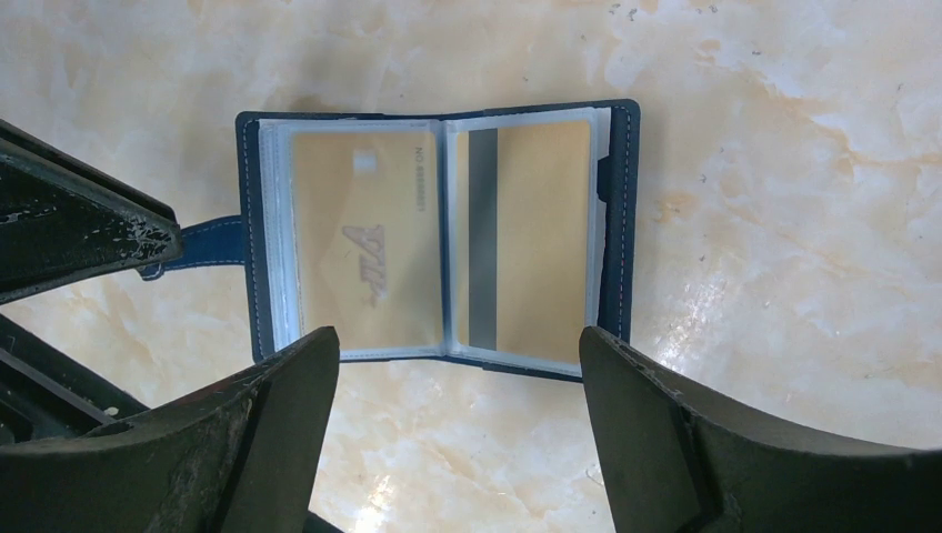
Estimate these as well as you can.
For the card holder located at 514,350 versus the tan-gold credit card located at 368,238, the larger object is the card holder.
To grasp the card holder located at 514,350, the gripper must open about 3.9 inches.
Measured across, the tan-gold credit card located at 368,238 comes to 2.1 inches.
